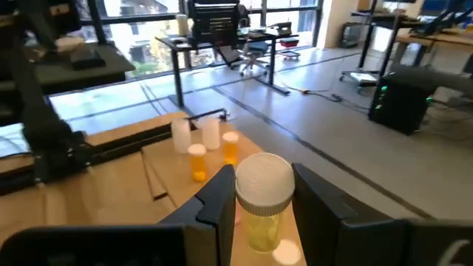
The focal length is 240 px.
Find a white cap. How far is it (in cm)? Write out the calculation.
Location: (264, 174)
Endpoints: (265, 153), (265, 216)
Size in pixels = 216 − 153 = 63 px
Real size ≈ 2.6 cm
Depth = focal length × real size ÷ size in pixels = 240 × 2.6 ÷ 63 = 9.9 cm
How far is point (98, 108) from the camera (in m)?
2.794
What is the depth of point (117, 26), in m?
3.262
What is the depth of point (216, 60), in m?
4.192
